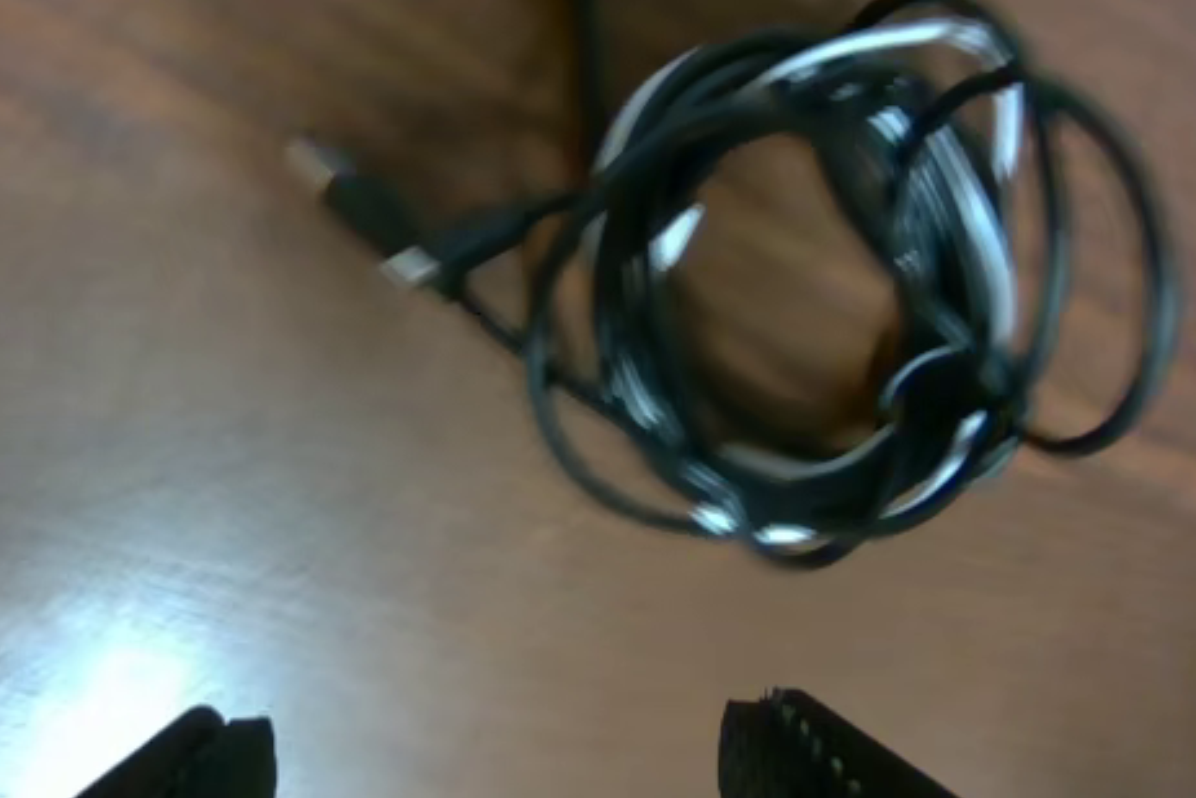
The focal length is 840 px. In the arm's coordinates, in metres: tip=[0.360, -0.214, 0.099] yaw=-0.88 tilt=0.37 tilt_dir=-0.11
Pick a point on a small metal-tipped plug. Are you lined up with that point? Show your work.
Small metal-tipped plug: pixel (357, 194)
Spot straight below the gripper: (357, 504)
Gap right in the picture ≈ 0.000 m
Gap up in the picture ≈ 0.069 m
Picture right, in the arm's axes = (cos(yaw), sin(yaw)) = (cos(-0.88), sin(-0.88)) = (0.637, -0.771)
Picture up, in the arm's axes = (-sin(yaw), cos(yaw)) = (0.771, 0.637)
Move = gap right × picture right + gap up × picture up = 0.000 × (0.637, -0.771) + 0.069 × (0.771, 0.637) = (0.053, 0.044) m
Target = tip + move = (0.360, -0.214) + (0.053, 0.044) = (0.413, -0.170) m
Length of the move = √(0.053² + 0.044²) = 0.069 m
Lined up (within 0.02 m)? 0.069 ≥ 0.02, so no
